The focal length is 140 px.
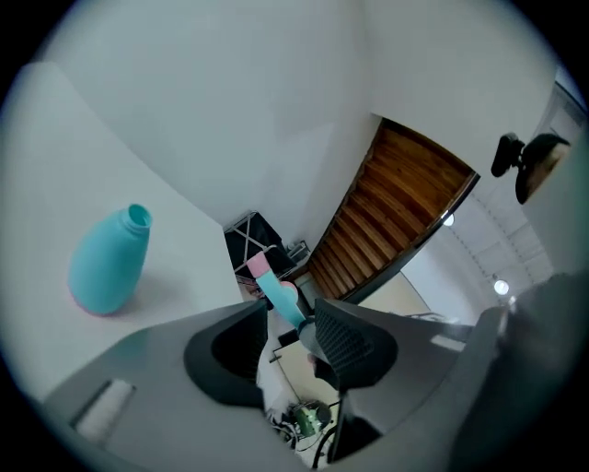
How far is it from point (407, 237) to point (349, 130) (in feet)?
4.854

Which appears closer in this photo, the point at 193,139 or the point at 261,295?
the point at 193,139

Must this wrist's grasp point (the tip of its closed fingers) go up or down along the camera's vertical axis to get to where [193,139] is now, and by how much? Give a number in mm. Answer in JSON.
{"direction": "up", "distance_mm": 681}

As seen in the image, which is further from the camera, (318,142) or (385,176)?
(385,176)

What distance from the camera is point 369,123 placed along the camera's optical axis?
4.045 ft

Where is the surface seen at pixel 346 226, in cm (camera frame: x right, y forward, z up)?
(89.5, 230.1, 12.6)

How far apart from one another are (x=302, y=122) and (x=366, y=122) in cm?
84.2

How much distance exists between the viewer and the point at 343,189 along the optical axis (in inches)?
76.77

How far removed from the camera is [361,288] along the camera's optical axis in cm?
170.0

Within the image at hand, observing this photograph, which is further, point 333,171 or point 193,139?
point 333,171

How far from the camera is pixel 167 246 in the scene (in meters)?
0.229

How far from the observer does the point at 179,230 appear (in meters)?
0.289

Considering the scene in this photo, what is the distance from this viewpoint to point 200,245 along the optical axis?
34.5cm

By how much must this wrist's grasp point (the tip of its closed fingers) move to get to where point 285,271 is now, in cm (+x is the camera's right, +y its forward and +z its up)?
(-13.1, 181.6, -48.4)

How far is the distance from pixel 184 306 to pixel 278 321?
7.330 ft

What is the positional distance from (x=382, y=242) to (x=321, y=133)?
1621mm

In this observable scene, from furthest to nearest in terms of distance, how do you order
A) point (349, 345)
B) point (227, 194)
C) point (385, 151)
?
point (385, 151) → point (227, 194) → point (349, 345)

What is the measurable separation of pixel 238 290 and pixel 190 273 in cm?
17.3

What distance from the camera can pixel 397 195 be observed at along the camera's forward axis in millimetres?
1496

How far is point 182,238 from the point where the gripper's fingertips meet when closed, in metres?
0.340

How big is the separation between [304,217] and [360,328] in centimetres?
194.8

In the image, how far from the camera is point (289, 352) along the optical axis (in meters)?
1.287

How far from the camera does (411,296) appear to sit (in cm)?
117.8

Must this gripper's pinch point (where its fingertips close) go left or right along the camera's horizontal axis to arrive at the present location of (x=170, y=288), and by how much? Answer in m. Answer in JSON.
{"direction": "left", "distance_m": 0.227}

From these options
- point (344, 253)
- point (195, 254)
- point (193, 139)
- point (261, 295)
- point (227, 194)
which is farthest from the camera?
point (344, 253)

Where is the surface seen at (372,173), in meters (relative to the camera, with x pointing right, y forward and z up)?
(1.069, 1.679, 0.823)

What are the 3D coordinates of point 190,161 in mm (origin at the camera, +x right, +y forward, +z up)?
(-741, 795, 515)
